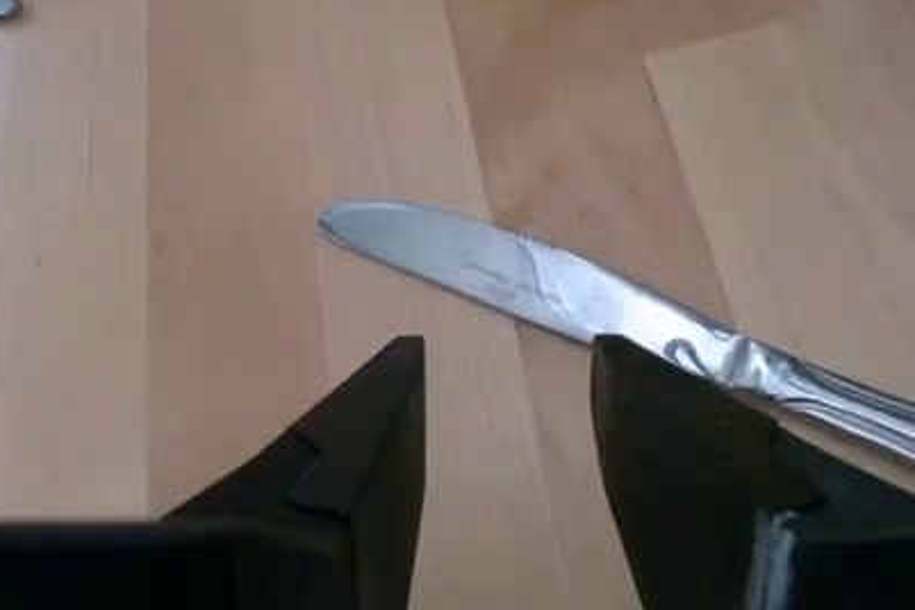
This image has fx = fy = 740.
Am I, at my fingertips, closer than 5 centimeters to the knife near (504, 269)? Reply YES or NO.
NO
